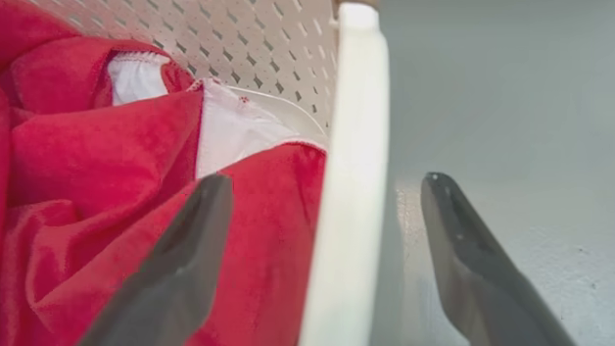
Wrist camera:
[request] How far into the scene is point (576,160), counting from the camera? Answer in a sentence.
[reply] The camera is 260 mm from point (576,160).
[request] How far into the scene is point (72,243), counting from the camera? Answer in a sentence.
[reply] The camera is 175 mm from point (72,243).
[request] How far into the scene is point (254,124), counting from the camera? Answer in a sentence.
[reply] The camera is 216 mm from point (254,124).
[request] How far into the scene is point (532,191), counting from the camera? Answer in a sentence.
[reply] The camera is 261 mm from point (532,191).
